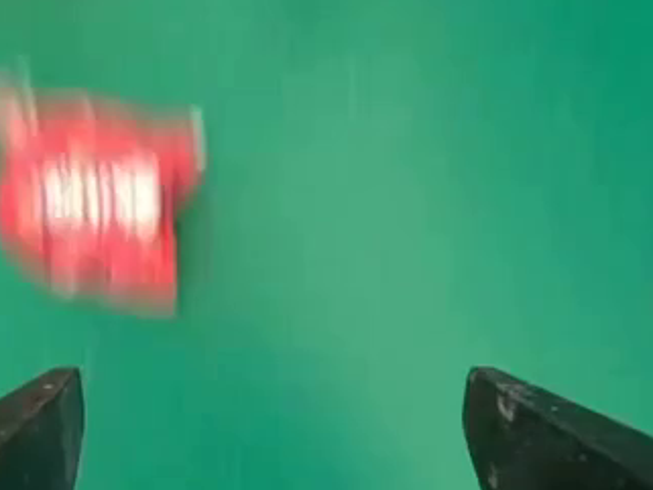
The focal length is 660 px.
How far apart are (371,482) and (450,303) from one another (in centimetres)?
7.5

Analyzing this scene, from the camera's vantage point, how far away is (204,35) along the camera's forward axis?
28.7cm

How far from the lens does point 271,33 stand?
0.290 meters

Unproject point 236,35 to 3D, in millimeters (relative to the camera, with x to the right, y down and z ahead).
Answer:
(-39, -90, 288)

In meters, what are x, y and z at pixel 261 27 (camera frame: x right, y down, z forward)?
(-0.029, -0.094, 0.290)

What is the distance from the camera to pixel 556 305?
0.269 meters

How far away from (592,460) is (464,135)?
216 millimetres

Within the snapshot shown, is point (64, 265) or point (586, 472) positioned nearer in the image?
point (586, 472)

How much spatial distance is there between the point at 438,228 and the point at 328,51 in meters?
0.089

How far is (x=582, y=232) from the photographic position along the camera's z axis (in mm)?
278

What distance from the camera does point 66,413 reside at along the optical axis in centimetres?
8.6

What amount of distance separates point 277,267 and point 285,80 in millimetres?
81

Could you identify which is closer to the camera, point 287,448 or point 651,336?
point 287,448

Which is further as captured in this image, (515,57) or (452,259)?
(515,57)

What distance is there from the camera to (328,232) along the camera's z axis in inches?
10.58

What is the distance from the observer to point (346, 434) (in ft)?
0.816

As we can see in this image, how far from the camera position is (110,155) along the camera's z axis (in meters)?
0.260

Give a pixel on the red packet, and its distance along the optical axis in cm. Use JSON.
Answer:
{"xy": [86, 200], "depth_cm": 25.2}
